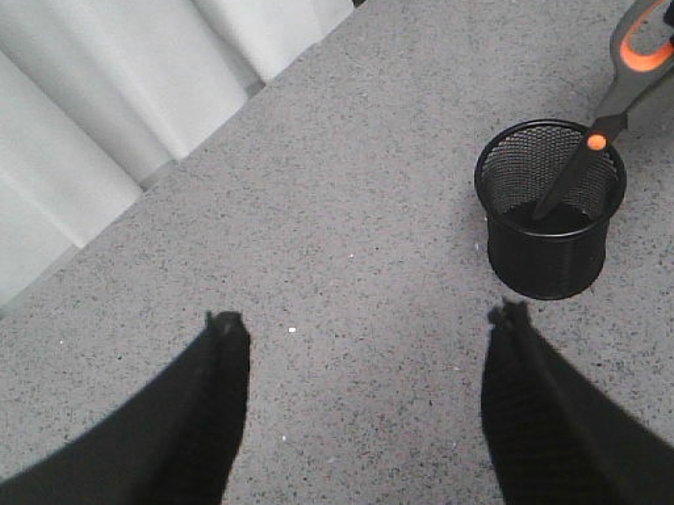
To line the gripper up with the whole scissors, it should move 14.0 cm right and 0.6 cm up.
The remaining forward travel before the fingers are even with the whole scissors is 22.1 cm.
